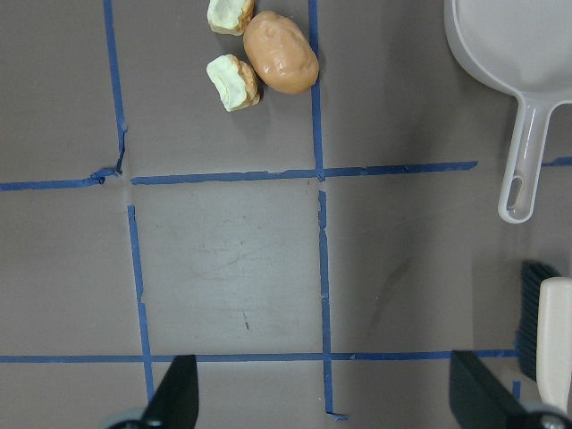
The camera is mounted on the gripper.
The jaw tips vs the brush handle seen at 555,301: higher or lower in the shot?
lower
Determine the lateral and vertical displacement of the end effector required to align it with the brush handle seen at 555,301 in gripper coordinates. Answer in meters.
0.278 m right, 0.069 m down
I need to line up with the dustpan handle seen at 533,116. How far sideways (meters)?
0.230 m right
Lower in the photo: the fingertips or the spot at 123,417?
the spot at 123,417
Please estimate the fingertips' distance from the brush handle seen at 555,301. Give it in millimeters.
approximately 406 mm
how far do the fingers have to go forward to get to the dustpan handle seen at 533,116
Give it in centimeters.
approximately 27.1 cm
